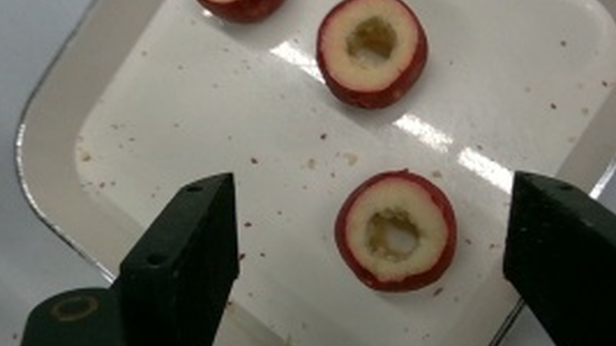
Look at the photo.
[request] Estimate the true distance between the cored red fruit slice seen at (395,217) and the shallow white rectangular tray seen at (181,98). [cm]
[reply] 8.2cm
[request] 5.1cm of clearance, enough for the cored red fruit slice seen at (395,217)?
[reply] yes
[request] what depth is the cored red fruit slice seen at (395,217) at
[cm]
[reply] 12.6cm
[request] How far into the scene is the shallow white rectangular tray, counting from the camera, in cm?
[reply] 16.2cm
